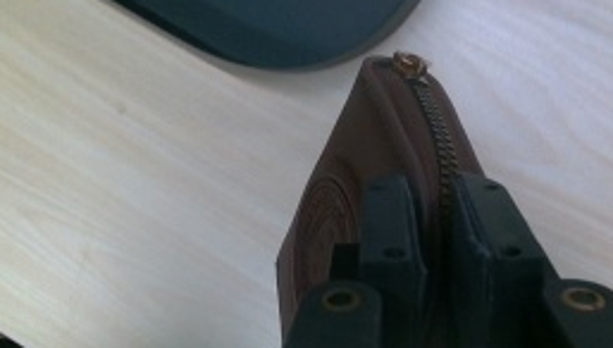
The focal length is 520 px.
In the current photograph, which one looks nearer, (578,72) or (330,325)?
(330,325)

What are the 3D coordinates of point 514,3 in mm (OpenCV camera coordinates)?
(97, -80, 232)

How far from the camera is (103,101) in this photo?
28.9cm

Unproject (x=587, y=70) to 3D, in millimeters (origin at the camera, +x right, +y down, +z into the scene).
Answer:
(131, -49, 226)

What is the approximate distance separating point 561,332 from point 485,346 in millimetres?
18

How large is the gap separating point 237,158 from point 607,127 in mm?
182

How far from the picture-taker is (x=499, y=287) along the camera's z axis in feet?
0.242

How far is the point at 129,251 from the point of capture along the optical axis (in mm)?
295

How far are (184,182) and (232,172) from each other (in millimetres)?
27

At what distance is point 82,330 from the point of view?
1.011 feet

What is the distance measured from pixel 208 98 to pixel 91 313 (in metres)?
0.138

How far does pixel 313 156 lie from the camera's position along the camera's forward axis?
263mm

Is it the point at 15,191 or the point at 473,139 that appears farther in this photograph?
the point at 15,191

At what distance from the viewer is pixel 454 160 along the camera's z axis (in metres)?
0.120

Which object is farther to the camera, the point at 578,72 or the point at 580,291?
the point at 578,72

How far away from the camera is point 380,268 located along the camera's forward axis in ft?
0.253

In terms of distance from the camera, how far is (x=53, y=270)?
30.8 cm
